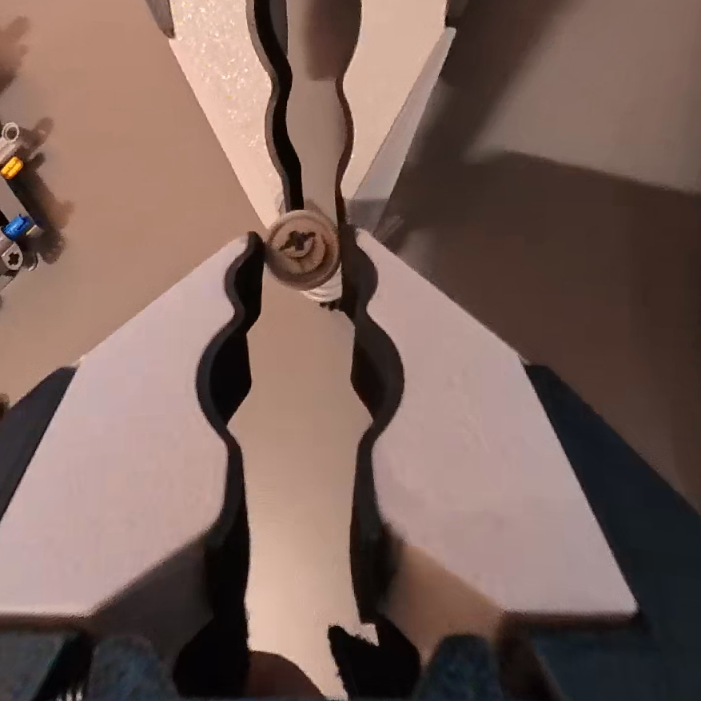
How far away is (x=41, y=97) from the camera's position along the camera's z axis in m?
0.23

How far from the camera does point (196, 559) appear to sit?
0.07 m

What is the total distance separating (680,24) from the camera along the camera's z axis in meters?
0.20

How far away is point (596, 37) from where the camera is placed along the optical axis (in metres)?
0.20

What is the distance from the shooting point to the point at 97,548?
68 mm

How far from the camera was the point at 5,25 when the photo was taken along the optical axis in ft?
0.76

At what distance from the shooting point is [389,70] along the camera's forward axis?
0.14 m

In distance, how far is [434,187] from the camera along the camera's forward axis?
205mm

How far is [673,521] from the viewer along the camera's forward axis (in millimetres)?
76
